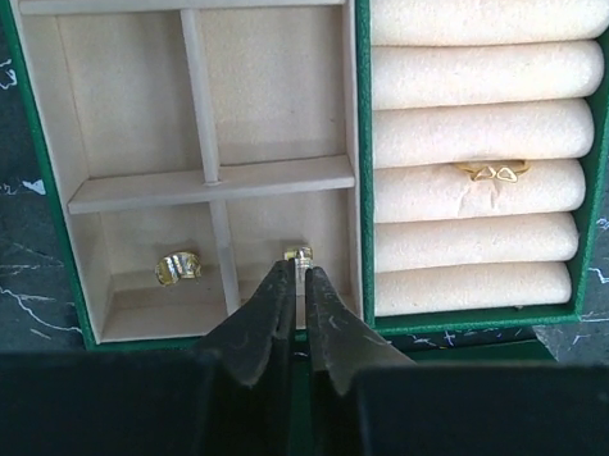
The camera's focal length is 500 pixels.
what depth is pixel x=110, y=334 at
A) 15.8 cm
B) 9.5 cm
A)
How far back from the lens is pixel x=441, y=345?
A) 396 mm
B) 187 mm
B)
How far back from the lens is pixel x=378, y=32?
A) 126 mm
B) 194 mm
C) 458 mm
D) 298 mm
A)
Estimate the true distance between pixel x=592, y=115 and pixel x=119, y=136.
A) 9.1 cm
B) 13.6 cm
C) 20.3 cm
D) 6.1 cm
B)
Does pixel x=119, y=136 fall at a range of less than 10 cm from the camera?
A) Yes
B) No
B)
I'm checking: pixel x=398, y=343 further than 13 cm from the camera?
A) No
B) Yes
A)
